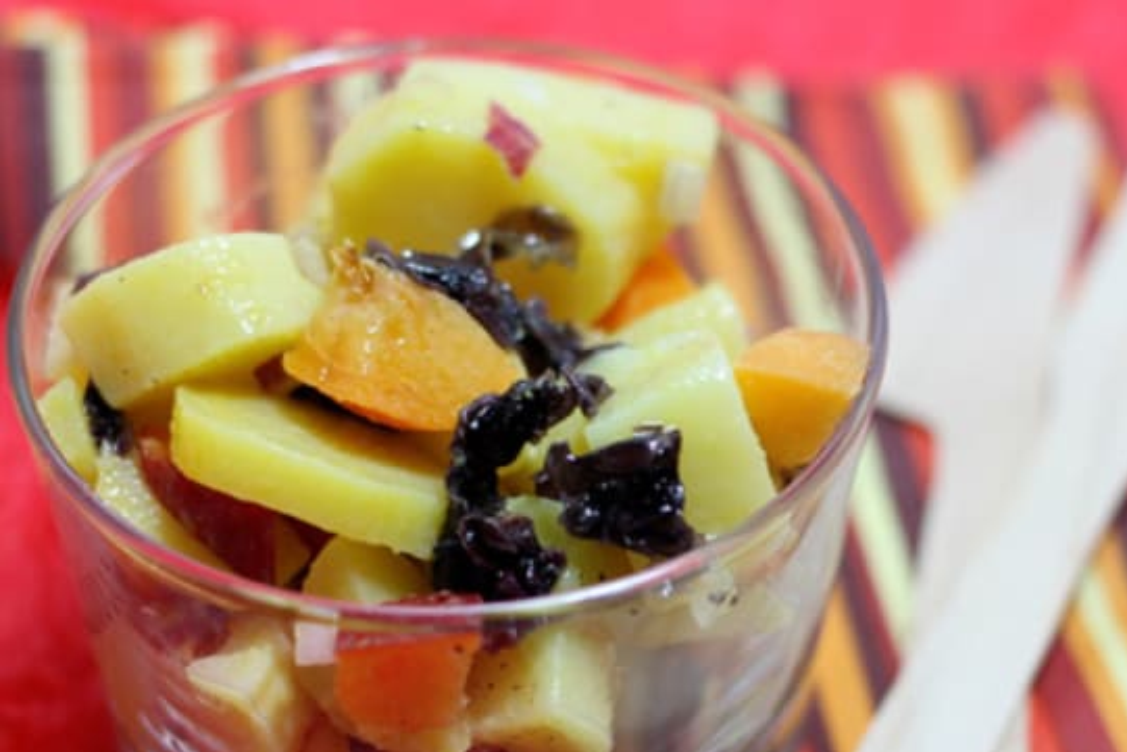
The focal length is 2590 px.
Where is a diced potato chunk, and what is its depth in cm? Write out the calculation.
Pixel: (471, 186)
Edges: (338, 144), (646, 248)
Span in the image = √((646 - 338)² + (248 - 144)²) = 325 px
Physical span ≈ 3.3 cm
Distance from the camera = focal length · physical span / span in the image = 2590 · 3.3 / 325 = 26.3 cm
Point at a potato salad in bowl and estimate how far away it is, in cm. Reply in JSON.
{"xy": [453, 492], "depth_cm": 23.7}
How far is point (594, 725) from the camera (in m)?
0.234
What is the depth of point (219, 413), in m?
0.237
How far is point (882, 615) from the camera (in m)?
0.299
